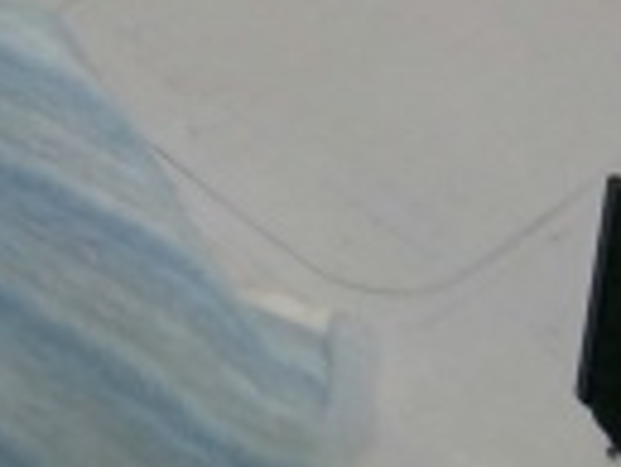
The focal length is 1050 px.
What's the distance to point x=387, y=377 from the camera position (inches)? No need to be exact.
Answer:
9in
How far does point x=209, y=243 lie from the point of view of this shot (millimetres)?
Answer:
246mm
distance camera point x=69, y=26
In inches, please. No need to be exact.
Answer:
12in
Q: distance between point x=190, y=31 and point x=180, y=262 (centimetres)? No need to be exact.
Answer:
9cm
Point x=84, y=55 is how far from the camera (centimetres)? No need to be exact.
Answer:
29cm
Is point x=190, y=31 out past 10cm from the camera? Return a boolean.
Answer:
true
